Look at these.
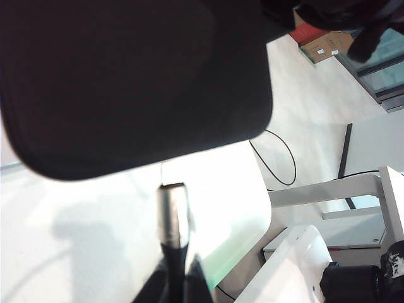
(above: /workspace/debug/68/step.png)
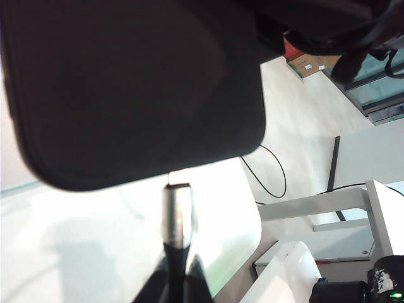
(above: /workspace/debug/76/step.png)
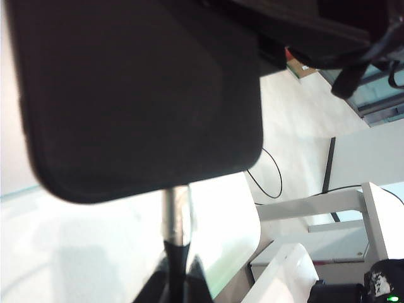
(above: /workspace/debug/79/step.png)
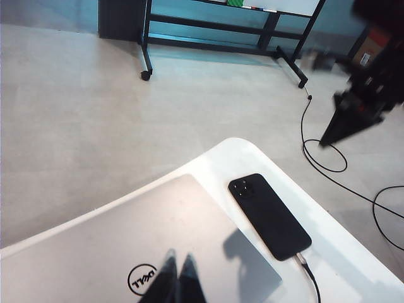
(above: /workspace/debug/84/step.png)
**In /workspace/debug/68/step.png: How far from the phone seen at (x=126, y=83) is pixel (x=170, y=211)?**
4.1 centimetres

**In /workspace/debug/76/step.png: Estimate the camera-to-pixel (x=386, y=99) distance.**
412.8 centimetres

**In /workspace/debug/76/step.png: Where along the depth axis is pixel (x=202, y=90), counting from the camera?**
9.0 centimetres

